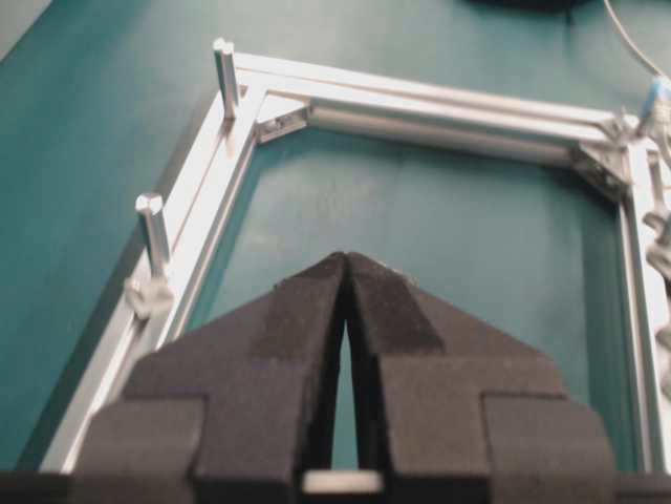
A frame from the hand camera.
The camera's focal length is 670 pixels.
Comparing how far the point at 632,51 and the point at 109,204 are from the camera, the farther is the point at 632,51.
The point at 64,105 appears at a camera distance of 19 inches.
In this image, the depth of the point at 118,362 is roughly 13 inches.
